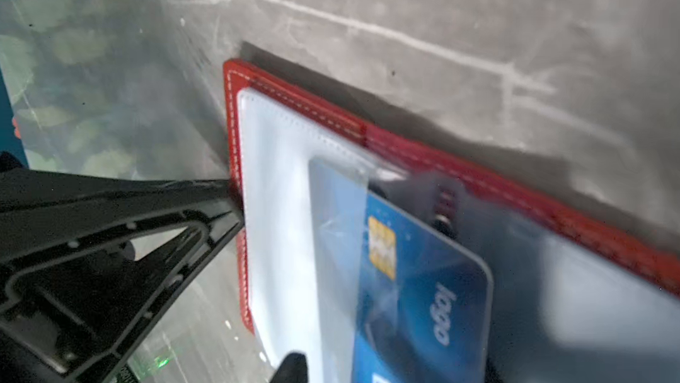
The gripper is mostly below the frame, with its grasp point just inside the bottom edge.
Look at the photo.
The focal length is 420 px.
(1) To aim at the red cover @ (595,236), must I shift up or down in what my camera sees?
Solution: up
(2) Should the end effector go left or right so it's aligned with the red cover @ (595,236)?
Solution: right
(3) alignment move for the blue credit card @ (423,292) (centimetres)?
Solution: right: 1.0 centimeters and up: 2.2 centimeters
